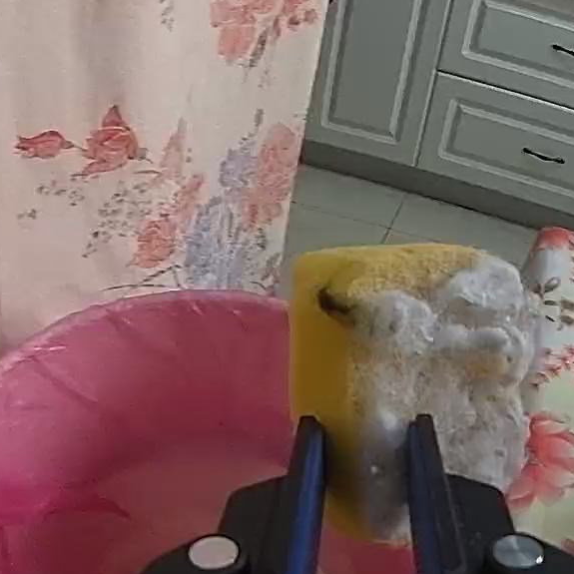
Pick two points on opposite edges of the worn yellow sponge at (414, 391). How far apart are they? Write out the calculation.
True size ~ 4.8 cm
Edges: (291, 391), (519, 391)
Apparent size = 519 - 291 = 228 px
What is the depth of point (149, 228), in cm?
40.4
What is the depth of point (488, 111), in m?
1.715
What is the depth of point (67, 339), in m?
0.277
